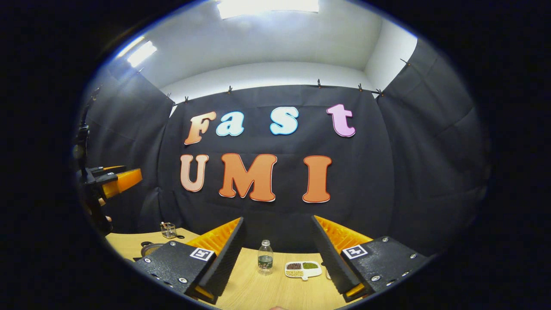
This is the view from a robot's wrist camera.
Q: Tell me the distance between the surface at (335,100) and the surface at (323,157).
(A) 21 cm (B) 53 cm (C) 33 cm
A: (B)
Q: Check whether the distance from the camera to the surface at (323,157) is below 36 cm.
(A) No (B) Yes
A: (A)
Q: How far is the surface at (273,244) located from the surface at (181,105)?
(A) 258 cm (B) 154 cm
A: (B)
